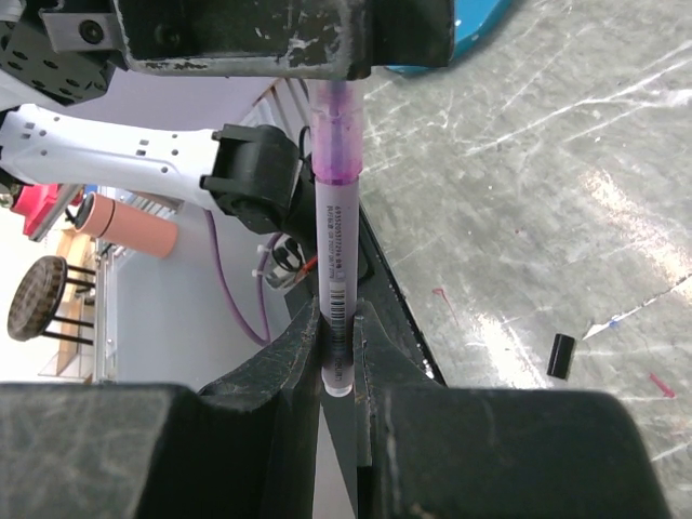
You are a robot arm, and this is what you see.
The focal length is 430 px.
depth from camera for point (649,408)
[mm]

About 261mm

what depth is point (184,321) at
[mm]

About 605mm

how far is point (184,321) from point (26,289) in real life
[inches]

About 54.1in

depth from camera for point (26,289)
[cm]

About 156.8cm

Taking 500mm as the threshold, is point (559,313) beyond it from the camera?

No

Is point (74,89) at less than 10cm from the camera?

No

